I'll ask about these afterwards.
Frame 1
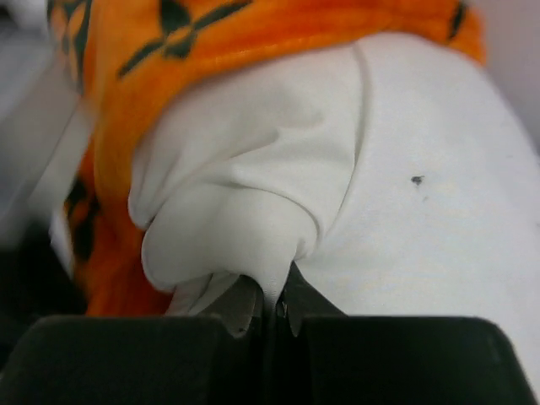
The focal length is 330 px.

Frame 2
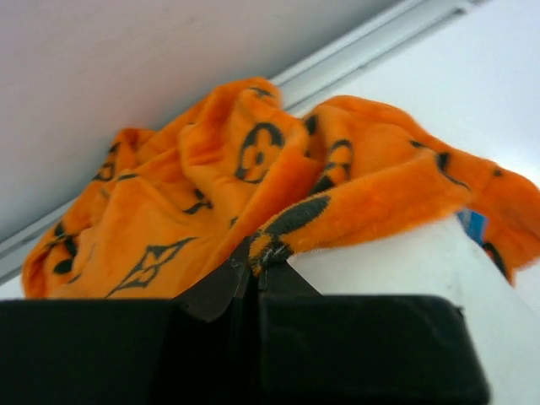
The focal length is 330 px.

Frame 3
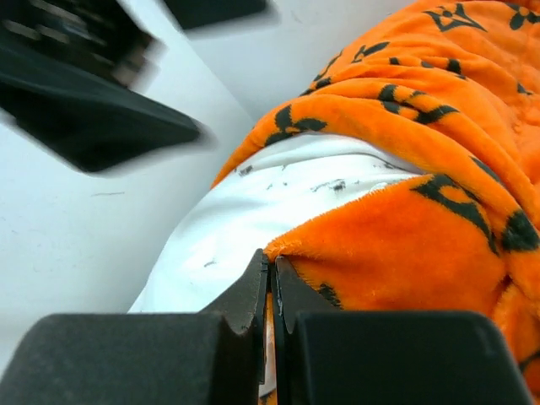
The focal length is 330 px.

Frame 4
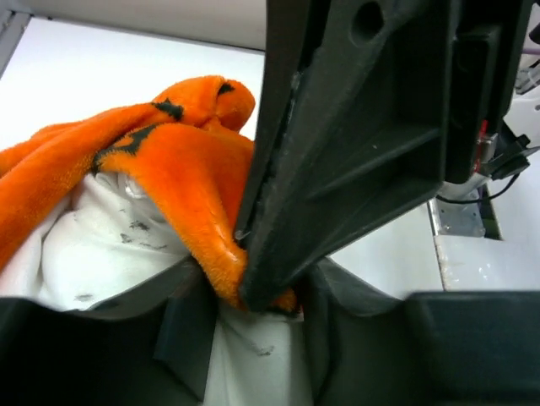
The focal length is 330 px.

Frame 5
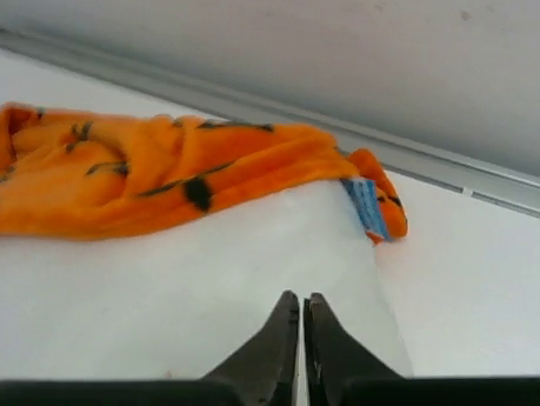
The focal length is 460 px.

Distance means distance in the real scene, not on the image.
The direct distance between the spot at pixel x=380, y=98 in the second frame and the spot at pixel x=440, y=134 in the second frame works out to 6.7 centimetres.
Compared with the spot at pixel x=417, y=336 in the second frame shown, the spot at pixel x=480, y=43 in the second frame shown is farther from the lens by 28.9 centimetres.
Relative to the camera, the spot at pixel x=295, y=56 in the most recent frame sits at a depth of 51.4 centimetres.
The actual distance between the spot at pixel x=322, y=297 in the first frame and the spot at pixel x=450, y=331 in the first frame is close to 6.0 centimetres.
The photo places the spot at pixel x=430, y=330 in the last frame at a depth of 38.7 centimetres.
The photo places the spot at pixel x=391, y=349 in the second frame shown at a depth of 3.2 centimetres.
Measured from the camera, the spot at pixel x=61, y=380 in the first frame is 3.1 centimetres away.
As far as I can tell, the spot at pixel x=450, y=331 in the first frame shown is 3.3 centimetres from the camera.
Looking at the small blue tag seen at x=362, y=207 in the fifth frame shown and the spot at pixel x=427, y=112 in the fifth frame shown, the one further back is the spot at pixel x=427, y=112 in the fifth frame shown.
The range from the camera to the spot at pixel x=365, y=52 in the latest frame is 45.6 centimetres.
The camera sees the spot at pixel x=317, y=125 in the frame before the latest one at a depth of 7.9 centimetres.
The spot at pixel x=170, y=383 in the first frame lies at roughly 3.1 centimetres from the camera.
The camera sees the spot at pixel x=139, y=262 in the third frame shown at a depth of 83.1 centimetres.
